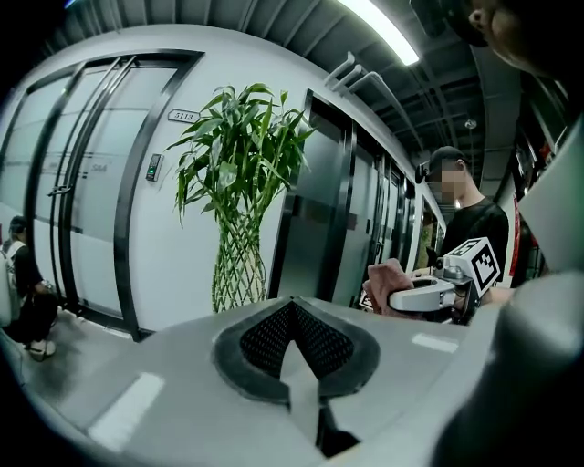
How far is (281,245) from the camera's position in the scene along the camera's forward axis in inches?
43.95

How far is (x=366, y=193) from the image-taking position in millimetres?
1673

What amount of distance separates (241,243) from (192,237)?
1.685 feet

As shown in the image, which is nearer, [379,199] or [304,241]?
[304,241]

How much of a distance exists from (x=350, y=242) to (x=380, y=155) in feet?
4.807

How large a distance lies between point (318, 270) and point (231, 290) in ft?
3.417

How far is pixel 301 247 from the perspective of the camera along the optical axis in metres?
1.289

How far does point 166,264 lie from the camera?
0.745 metres

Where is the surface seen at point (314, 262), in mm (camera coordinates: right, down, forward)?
(246, 319, 1381)

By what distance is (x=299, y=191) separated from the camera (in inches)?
48.54

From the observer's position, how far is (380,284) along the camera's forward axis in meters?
0.178

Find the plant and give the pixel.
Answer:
[235, 181]

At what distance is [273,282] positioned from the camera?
3.663ft

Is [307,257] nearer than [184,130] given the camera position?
No

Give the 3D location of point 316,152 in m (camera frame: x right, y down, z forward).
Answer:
(0.266, -0.814, 1.294)

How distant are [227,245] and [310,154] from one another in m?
1.184

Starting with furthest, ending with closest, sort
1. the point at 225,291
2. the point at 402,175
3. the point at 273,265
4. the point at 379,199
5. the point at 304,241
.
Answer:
the point at 402,175, the point at 379,199, the point at 304,241, the point at 273,265, the point at 225,291

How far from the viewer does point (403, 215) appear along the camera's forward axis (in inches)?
84.01
